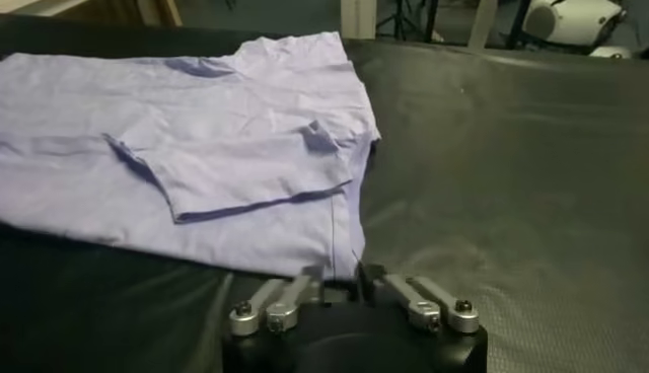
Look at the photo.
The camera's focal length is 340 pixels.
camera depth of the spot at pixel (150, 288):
238 mm.
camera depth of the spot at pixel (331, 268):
258 mm.
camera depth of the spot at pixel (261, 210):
285 mm.
